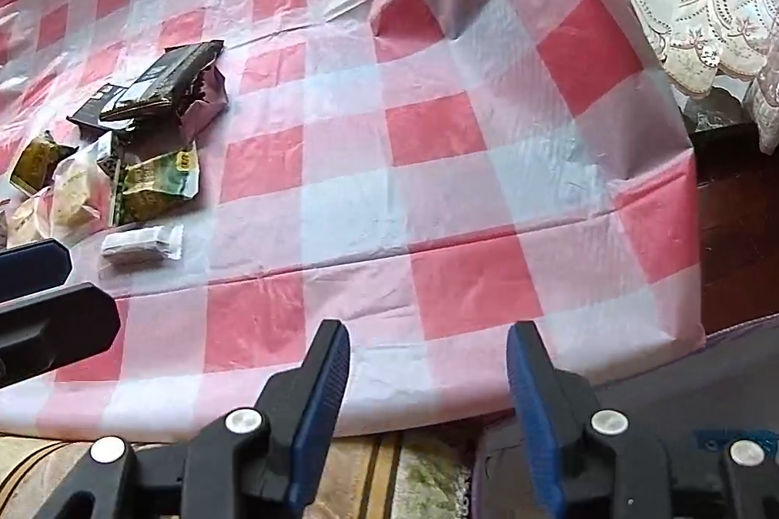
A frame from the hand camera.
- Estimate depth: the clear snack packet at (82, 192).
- Roughly 27.7 centimeters.
